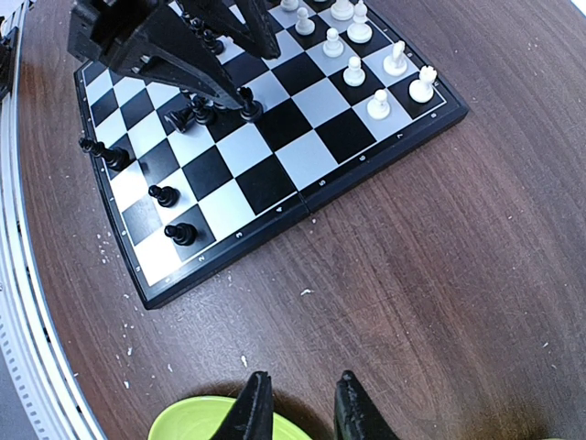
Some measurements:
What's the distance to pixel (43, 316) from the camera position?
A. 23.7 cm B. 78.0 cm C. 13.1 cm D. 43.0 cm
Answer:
A
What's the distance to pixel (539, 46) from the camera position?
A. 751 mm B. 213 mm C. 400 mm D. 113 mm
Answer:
B
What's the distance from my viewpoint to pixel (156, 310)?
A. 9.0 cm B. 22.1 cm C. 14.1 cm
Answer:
B
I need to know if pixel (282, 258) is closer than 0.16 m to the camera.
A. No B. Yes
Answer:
A
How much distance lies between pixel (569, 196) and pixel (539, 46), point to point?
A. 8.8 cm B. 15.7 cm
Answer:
B
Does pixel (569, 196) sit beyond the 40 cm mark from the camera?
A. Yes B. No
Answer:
B
